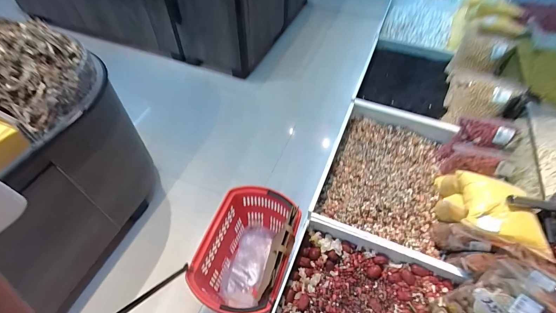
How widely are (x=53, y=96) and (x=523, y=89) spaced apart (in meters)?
1.332

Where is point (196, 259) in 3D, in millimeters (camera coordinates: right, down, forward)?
(-289, 364, 990)

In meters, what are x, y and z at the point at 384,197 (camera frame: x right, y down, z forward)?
(0.256, 0.097, 0.678)

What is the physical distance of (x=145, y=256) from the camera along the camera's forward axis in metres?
1.402

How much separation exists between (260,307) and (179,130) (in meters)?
1.602

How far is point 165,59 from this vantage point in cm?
226.7

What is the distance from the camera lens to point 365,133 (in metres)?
0.830

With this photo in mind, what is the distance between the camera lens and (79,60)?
3.276 feet

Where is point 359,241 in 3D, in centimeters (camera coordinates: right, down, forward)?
(17.4, 18.0, 60.1)

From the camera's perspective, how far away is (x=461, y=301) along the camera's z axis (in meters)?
0.465

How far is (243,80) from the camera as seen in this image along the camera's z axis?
205.7 centimetres

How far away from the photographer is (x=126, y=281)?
4.393 feet

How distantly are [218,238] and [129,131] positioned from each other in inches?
27.49

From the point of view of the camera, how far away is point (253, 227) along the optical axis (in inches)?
52.34

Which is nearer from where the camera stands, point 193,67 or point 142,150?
point 142,150

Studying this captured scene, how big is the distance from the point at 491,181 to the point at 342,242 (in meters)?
0.310

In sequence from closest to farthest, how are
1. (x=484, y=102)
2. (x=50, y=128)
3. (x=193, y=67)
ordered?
(x=484, y=102) < (x=50, y=128) < (x=193, y=67)

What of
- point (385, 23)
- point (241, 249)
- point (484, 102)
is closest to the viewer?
point (484, 102)

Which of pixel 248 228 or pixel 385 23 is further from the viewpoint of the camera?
pixel 248 228

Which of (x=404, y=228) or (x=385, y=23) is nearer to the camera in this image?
(x=404, y=228)

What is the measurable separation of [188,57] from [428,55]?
1.753 meters

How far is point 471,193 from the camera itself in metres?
0.554
